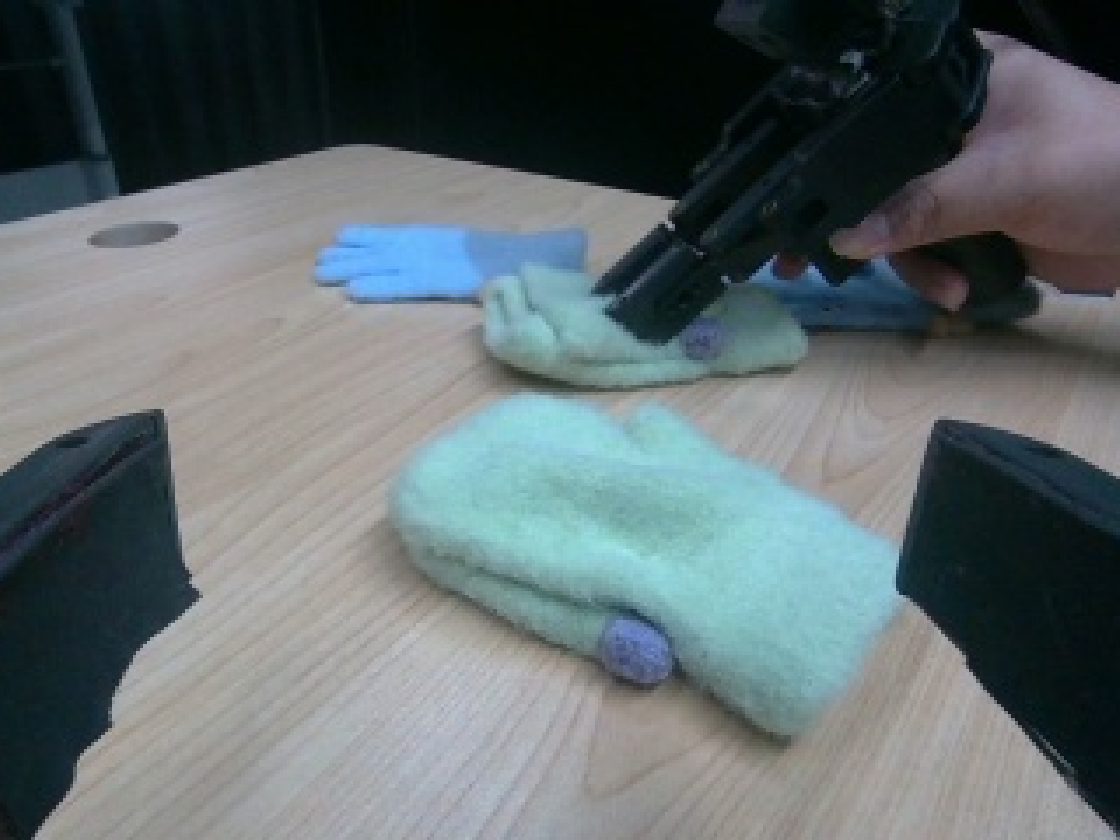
Depth of the small purple pompom at (635, 656) from the viewer in centimetres? Tell me briefly.
Answer: Somewhere near 15.5 cm.
Would the small purple pompom at (635, 656) go between two walls 3 cm apart? Reply YES or NO.
Answer: YES.
For my lab report, what is the width of the sock at (586, 516) in centimetres? Answer in a sentence.
Answer: I'd say 10.4 cm.
Which object has the greater depth, the sock at (586, 516) or the pale green mitten at (554, 337)? Answer in a sentence.
Answer: It's the pale green mitten.
